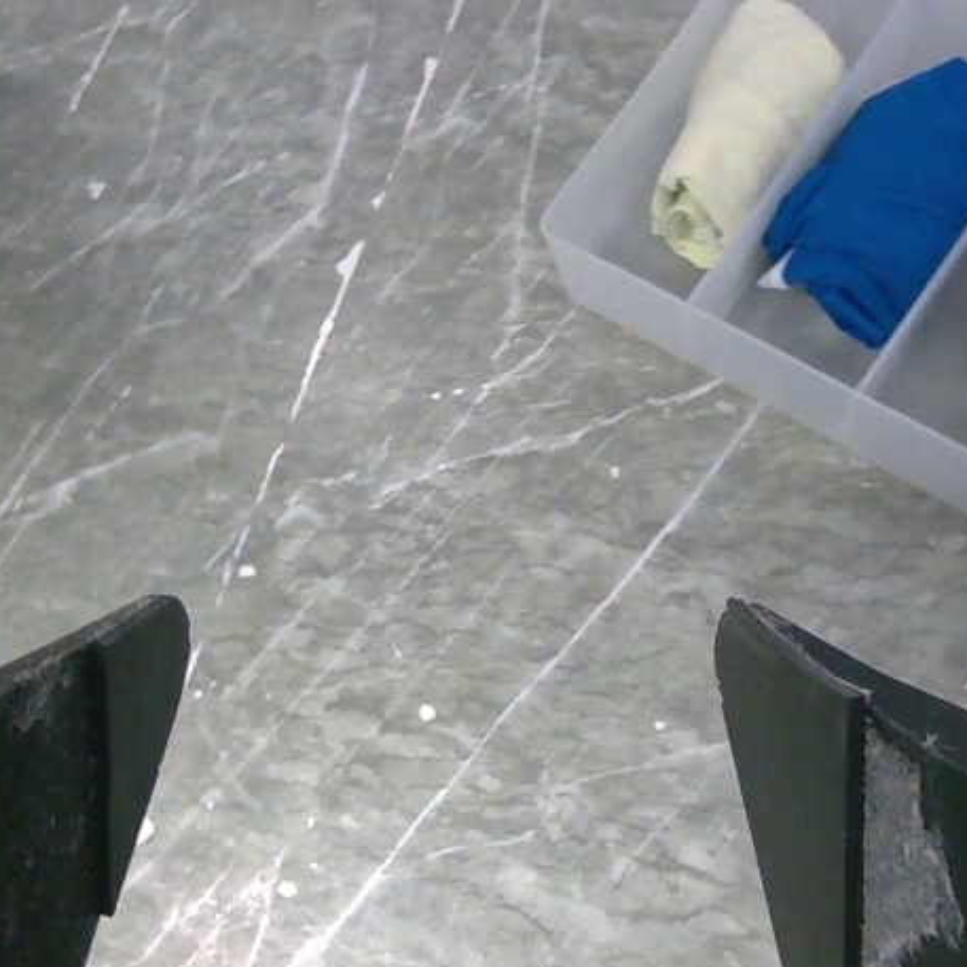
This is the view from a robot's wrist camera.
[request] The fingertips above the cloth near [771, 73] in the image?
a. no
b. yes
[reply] a. no
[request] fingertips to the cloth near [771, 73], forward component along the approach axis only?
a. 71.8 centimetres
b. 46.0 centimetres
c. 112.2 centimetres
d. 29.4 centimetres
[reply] d. 29.4 centimetres
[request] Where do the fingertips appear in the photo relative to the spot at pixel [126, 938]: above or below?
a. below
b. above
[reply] b. above
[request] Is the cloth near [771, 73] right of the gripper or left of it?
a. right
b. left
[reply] a. right
